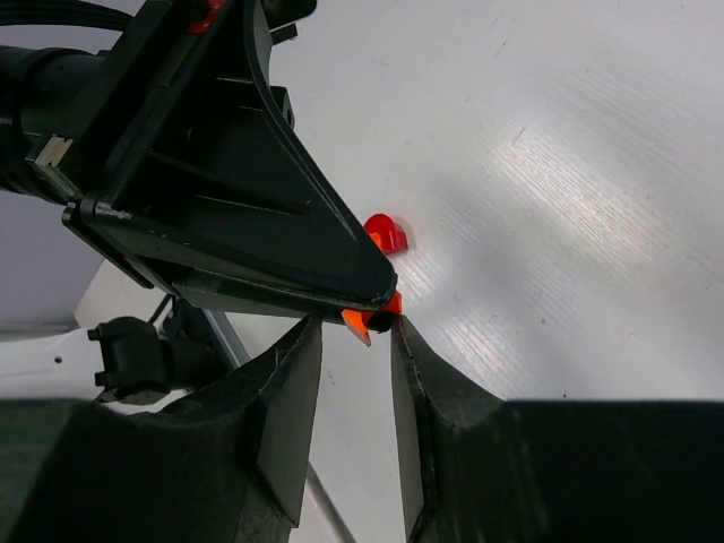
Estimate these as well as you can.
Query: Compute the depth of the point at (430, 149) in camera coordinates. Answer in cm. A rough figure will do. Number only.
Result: 43
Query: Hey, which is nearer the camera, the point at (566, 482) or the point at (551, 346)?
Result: point at (566, 482)
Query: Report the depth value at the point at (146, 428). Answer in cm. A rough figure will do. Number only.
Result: 4
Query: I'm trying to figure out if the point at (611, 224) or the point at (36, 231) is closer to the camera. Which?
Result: point at (611, 224)
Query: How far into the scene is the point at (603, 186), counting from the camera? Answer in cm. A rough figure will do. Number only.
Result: 34
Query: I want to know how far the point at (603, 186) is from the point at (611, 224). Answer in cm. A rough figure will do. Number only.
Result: 3
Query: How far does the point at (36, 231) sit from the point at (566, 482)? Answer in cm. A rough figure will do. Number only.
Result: 78
